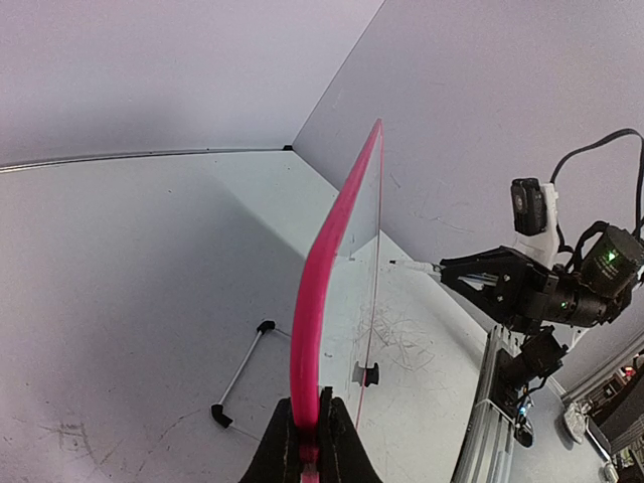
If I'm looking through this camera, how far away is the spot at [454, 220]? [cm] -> about 77.4 cm
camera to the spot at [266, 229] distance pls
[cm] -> about 58.6 cm
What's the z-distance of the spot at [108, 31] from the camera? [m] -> about 0.365 m
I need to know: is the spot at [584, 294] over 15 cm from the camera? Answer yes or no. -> yes
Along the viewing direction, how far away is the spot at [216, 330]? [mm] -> about 380 mm
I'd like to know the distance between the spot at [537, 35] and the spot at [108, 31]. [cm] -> about 83.4 cm
